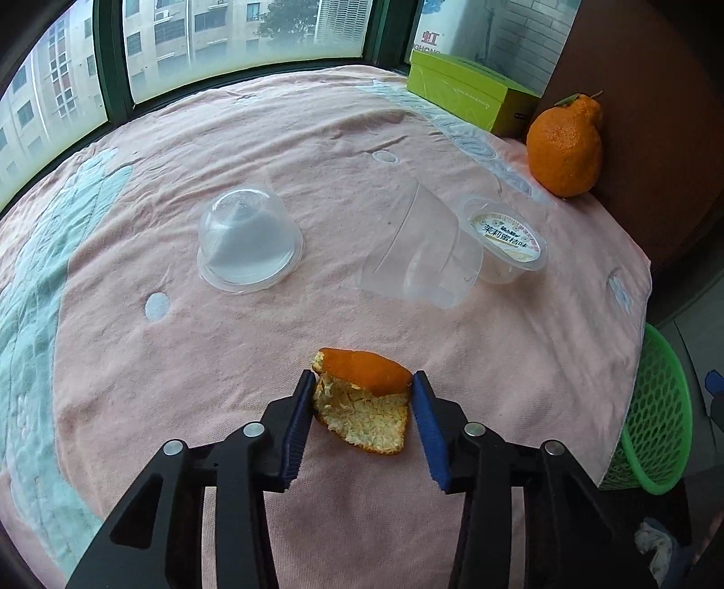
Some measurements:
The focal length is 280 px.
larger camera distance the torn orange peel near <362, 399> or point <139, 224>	Point <139, 224>.
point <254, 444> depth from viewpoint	7 cm.
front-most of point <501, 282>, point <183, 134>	Point <501, 282>.
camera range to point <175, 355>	12 cm.
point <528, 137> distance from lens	25 cm.
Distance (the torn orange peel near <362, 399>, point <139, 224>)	21 cm.
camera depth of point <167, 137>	24 cm.
